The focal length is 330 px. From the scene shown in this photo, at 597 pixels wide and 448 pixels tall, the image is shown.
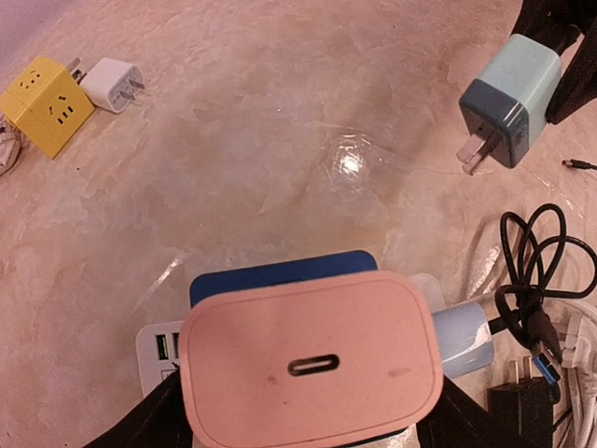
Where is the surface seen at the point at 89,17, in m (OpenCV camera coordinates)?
(-0.271, -0.267, 0.305)

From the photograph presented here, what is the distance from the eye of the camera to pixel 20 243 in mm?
197

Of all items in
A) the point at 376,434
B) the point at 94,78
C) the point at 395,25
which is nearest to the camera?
the point at 376,434

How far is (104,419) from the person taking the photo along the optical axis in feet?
0.510

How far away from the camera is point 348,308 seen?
7.4 cm

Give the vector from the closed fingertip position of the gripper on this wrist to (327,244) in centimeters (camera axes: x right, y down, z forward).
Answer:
(1.6, -3.9, 10.2)

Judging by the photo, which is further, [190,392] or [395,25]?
[395,25]

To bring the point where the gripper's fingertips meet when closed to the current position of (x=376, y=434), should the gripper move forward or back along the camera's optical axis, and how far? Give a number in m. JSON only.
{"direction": "back", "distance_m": 0.032}

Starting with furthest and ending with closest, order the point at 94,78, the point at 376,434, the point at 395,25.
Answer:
the point at 395,25 → the point at 94,78 → the point at 376,434

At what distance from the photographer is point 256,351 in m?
0.069

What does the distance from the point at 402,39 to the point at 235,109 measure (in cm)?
17.2

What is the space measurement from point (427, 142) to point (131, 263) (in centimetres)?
22.0

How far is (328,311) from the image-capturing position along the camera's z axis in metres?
0.073

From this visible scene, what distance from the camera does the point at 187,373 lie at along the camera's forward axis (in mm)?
67

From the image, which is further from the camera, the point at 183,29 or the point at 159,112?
the point at 183,29

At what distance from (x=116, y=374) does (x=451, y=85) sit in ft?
1.086

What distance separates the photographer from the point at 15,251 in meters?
0.195

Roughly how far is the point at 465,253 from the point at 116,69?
29.7 cm

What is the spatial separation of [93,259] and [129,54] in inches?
8.15

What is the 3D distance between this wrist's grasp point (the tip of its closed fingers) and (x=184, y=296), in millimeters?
115

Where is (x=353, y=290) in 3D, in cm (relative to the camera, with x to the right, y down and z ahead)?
(1.2, 1.5, 7.5)

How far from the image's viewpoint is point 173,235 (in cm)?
19.9

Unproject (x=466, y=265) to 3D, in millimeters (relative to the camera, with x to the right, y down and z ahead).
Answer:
(106, 26, 190)

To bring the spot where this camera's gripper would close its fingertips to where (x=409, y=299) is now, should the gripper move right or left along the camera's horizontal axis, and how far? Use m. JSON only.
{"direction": "right", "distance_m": 0.025}

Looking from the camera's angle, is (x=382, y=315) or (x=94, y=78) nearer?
(x=382, y=315)

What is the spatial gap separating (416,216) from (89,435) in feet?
0.845

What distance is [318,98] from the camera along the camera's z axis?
9.32 inches
